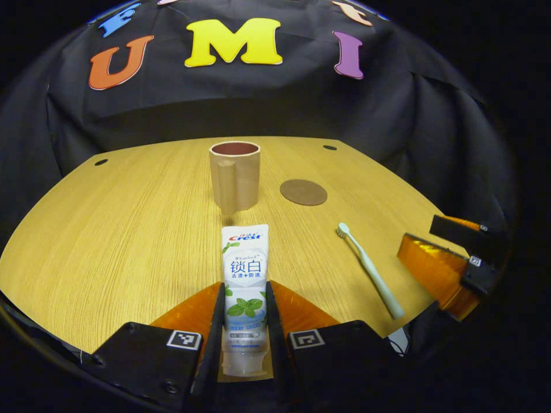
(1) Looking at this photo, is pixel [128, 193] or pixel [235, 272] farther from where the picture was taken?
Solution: Pixel [128, 193]
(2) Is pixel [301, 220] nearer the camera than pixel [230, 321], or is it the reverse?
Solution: Pixel [230, 321]
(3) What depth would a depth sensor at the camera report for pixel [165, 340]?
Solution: 48 mm
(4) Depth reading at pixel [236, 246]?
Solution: 137 mm
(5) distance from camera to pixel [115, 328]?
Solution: 88 mm
